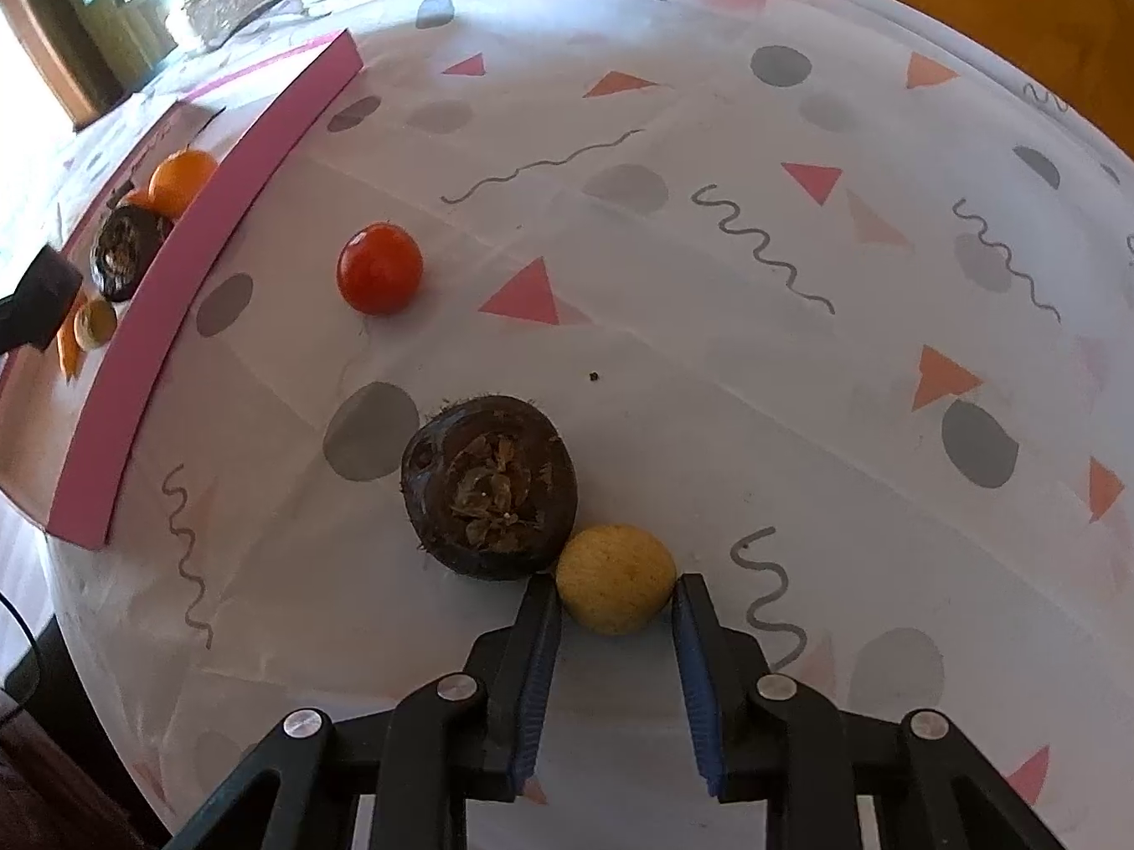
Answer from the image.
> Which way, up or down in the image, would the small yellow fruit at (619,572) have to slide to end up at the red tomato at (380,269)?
up
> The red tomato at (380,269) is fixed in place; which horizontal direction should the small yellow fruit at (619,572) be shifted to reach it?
left
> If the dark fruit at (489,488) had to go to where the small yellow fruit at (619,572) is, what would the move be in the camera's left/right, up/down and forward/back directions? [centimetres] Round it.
3 cm right / 2 cm down / 0 cm back
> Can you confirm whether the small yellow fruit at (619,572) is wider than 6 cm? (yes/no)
no
